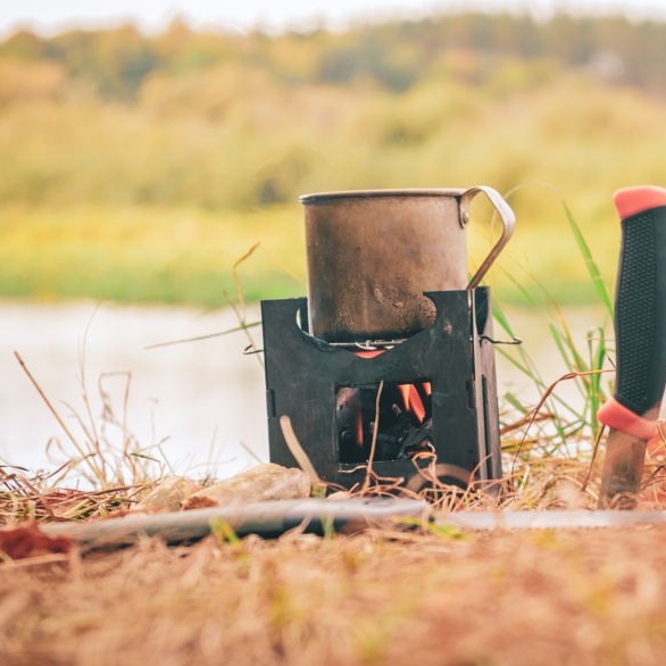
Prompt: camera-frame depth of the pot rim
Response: Roughly 59.1 cm

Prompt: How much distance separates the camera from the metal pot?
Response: Roughly 60.2 cm

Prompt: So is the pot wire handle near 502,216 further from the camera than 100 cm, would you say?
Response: No

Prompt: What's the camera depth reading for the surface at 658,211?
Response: Roughly 53.9 cm

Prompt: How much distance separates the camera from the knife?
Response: Roughly 54.0 cm

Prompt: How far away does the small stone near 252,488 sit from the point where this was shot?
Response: Roughly 57.4 cm

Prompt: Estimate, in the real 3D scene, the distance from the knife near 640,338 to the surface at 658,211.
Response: Roughly 5.6 cm

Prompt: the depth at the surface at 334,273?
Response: Roughly 60.6 cm

